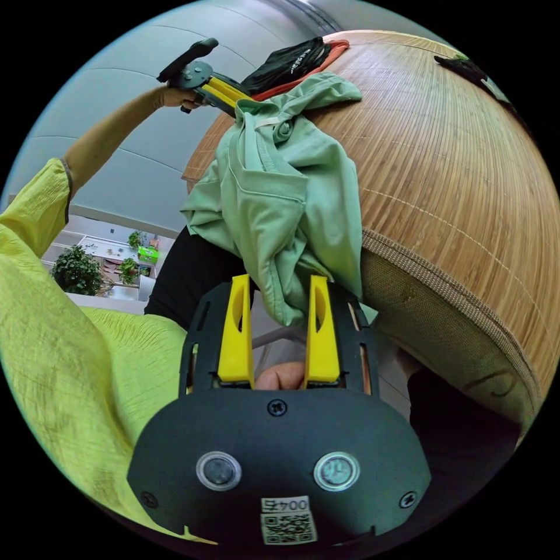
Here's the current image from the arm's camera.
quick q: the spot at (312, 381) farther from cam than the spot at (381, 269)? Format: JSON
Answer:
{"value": false}
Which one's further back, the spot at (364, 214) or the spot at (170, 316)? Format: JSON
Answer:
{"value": "spot at (170, 316)"}
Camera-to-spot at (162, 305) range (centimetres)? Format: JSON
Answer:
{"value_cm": 26.4}
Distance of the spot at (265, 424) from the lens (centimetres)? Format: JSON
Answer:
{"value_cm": 4.0}
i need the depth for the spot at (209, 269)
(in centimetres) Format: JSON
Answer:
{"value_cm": 27.5}
